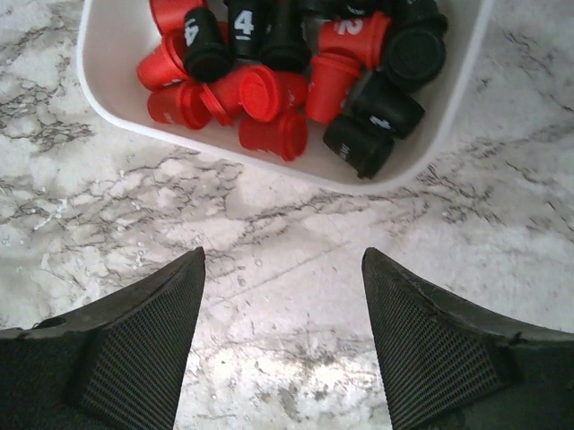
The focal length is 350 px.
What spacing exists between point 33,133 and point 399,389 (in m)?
0.372

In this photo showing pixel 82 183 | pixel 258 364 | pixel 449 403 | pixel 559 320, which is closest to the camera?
pixel 449 403

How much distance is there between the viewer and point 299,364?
0.932 ft

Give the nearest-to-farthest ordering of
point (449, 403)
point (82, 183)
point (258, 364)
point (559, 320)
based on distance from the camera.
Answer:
point (449, 403) → point (559, 320) → point (258, 364) → point (82, 183)

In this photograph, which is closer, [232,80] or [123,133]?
[232,80]

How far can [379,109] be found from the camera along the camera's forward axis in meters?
0.229

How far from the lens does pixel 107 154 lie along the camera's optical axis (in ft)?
1.013

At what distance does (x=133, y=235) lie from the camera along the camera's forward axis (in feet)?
1.011

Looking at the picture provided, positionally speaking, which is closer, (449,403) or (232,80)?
(449,403)

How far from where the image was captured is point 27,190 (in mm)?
329

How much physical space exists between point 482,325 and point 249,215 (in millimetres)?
226

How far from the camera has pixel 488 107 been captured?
24.3 centimetres

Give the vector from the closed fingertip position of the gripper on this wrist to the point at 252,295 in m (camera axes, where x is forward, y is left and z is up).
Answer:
(0.140, 0.024, -0.046)

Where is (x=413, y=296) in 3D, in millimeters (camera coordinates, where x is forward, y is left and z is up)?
(92, -33, -21)

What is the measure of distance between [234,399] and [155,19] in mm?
308

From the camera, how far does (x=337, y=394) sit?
0.916ft

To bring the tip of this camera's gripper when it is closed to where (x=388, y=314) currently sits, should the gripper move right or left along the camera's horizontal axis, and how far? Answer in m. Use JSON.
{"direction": "right", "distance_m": 0.037}

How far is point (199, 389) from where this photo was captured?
304 mm

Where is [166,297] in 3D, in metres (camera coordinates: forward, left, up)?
(0.102, 0.036, -0.024)

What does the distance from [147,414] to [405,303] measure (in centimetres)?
7.3

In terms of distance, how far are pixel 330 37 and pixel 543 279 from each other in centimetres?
22.2

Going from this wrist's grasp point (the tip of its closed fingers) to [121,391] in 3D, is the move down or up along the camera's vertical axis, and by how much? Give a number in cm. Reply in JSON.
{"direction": "down", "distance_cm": 2.0}

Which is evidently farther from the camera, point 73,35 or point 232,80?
point 73,35

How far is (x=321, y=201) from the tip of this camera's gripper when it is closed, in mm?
130

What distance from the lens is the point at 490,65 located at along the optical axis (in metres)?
0.241

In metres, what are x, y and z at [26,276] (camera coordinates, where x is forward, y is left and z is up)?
(0.336, 0.253, -0.057)

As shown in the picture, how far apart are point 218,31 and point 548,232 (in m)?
0.269
